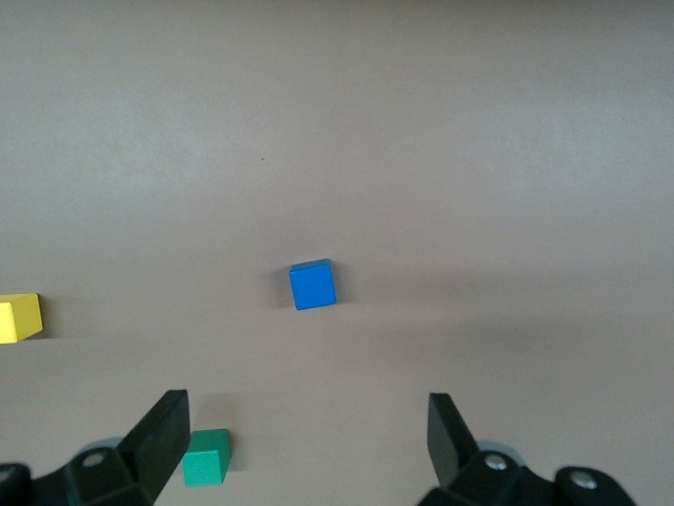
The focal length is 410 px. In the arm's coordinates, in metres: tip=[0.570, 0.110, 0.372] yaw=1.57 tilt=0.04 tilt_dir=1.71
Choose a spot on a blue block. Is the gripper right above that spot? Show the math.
Blue block: at (312, 284)
Where the gripper would land: (316, 274)
Error right in the picture ≈ -0.006 m
Error up in the picture ≈ -0.012 m
Picture right, in the arm's axes = (cos(yaw), sin(yaw)) = (cos(1.57), sin(1.57)) = (0.001, 1.000)
Picture up, in the arm's axes = (-sin(yaw), cos(yaw)) = (-1.000, 0.001)
Move = error right × picture right + error up × picture up = -0.006 × (0.001, 1.000) + (-0.012) × (-1.000, 0.001) = (0.012, -0.006) m
New position = tip + move = (0.570, 0.110) + (0.012, -0.006) = (0.582, 0.104) m
Length of the move = √(0.012² + (-0.006)²) = 0.013 m
Lined up (within 0.02 m)? 0.013 < 0.02, so yes
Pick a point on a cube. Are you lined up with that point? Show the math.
Cube: at (206, 458)
Where the gripper would land: (316, 274)
Error right in the picture ≈ -0.146 m
Error up in the picture ≈ -0.236 m
Picture right, in the arm's axes = (cos(yaw), sin(yaw)) = (cos(1.57), sin(1.57)) = (0.001, 1.000)
Picture up, in the arm's axes = (-sin(yaw), cos(yaw)) = (-1.000, 0.001)
Move = error right × picture right + error up × picture up = -0.146 × (0.001, 1.000) + (-0.236) × (-1.000, 0.001) = (0.236, -0.146) m
New position = tip + move = (0.570, 0.110) + (0.236, -0.146) = (0.806, -0.036) m
Length of the move = √(0.236² + (-0.146)²) = 0.278 m
Lined up (within 0.02 m)? 0.278 ≥ 0.02, so no
